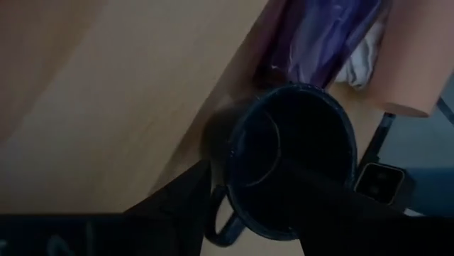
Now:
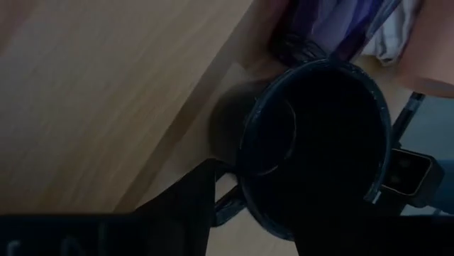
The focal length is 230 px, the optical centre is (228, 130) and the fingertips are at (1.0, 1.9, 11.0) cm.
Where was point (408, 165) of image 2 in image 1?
[385, 178]
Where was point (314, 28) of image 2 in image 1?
[292, 65]
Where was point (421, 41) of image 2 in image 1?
[384, 70]
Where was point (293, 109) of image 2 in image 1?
[276, 124]
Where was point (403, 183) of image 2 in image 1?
[380, 193]
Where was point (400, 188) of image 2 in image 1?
[378, 198]
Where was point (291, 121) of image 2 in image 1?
[274, 136]
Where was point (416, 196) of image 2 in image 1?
[393, 205]
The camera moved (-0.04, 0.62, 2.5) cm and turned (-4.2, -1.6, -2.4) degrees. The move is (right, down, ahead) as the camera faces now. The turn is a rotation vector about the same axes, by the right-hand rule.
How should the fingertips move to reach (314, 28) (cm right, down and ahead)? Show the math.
Same point in image 1: (292, 65)
Lens distortion: small
With the camera's turn undone = (292, 65) rotated by (4.2, 1.6, 2.4) degrees = (304, 49)
Parallax in y = 49 − 28 = 21 px
Pixels from centre = 49 − 130 = -81 px
Depth = (focal length × move down − pixels from centre × move ahead) / parallax = (230 × 0.62 − (-81) × 2.5) / 21 = (142.6 − (-202.5)) / 21 = 345.1 / 21 = 16.4 cm
Right of the camera = (x − centre x) × depth / focal length = (314 − 228) × 16.4 / 230 = 6.1 cm
Down from the camera = (y − centre y) × depth / focal length = (28 − 130) × 16.4 / 230 = -7.3 cm
From the fingertips = (right, down, depth) − fingertips = (6.1, -7.3, 16.4) − (1.0, 1.9, 11.0) = (5.1, -9.2, 5.4) cm
Between the fingers? no
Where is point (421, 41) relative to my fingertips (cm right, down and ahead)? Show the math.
Same point in image 1: (384, 70)
Lens distortion: small
With the camera's turn undone = (384, 70) rotated by (4.2, 1.6, 2.4) degrees = (400, 57)
Parallax in x = 400 − 421 = -21 px
Pixels from centre = 400 − 228 = 172 px
Depth = (focal length × move right − pixels from centre × move ahead) / parallax = (230 × (-0.04) − 172 × 2.5) / (-21) = (-9.2 − 430) / (-21) = -439.2 / (-21) = 20.9 cm
Right of the camera ≈ 17.8 cm
Down from the camera ≈ -8.1 cm
From the fingertips = (right, down, depth) − fingertips = (17.8, -8.1, 20.9) − (1.0, 1.9, 11.0) = (16.8, -10.0, 9.9) cm
Between the fingers? no
